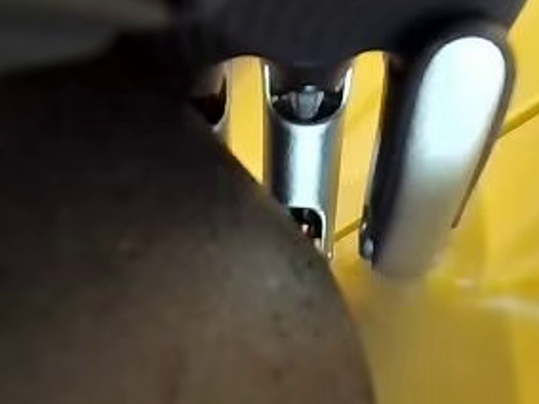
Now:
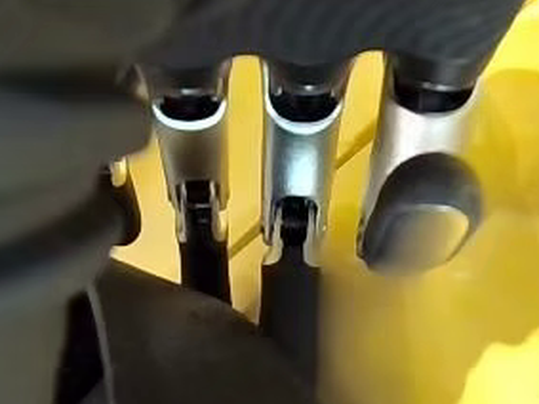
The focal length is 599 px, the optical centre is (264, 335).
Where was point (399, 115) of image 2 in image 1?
moved
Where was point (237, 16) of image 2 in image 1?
on the gripper
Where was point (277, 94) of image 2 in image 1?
on the gripper
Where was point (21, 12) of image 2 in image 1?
on the gripper
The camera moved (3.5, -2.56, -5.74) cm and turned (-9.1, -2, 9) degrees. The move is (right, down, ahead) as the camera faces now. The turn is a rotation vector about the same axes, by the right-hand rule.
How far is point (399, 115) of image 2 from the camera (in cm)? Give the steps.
Match in image 1: it moved, so can't triangulate
Depth by eye ≈ 10.0 cm
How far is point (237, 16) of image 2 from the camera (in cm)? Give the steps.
Match in image 1: it moves with the camera, so can't triangulate
Depth by eye ≈ 7.4 cm
